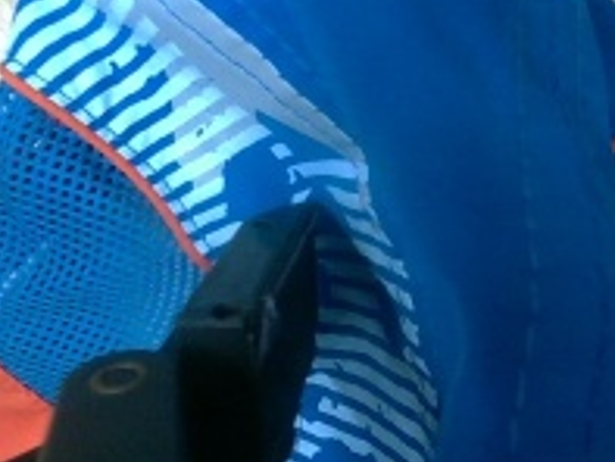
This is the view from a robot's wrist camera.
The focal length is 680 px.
1. Find the distance between the spot at <270, 310> and the camera.
(A) 0.08 m (B) 0.05 m
A
2. Find the distance between the spot at <360, 435> and the camera.
(A) 0.25 m (B) 0.11 m (C) 0.17 m
B
3. Find the distance between the spot at <241, 270> and the camera.
(A) 0.08 m (B) 0.04 m
A
4. Find the distance between the spot at <207, 313> and the camera.
(A) 0.16 m (B) 0.02 m (C) 0.04 m (D) 0.07 m
D
